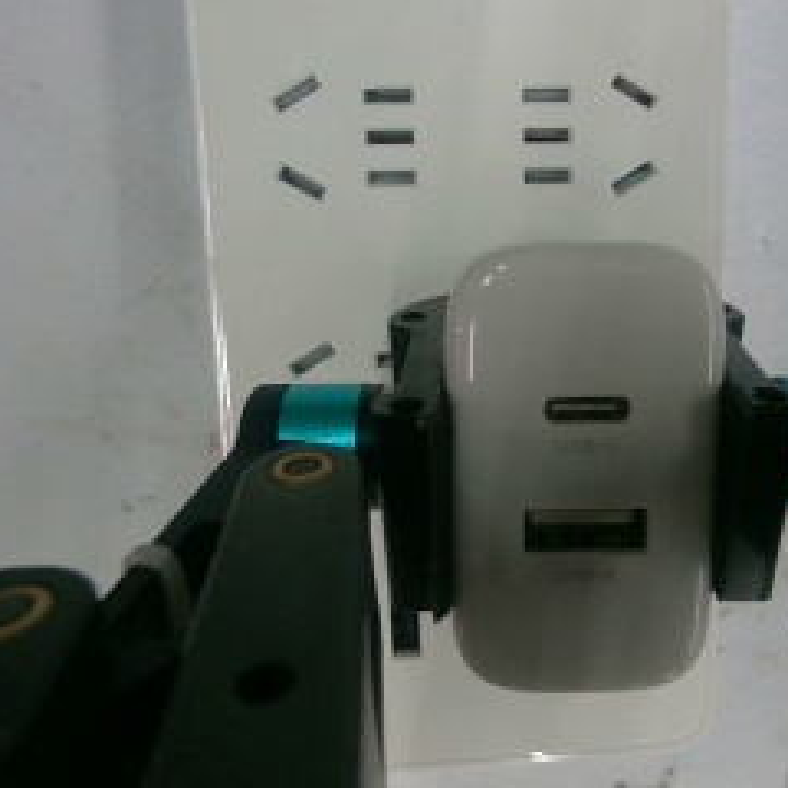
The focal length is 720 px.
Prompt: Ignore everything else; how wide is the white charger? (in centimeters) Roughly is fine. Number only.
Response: 3

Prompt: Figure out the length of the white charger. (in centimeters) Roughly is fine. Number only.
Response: 6

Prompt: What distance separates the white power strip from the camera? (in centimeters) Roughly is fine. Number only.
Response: 11

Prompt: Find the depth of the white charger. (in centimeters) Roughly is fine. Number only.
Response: 9

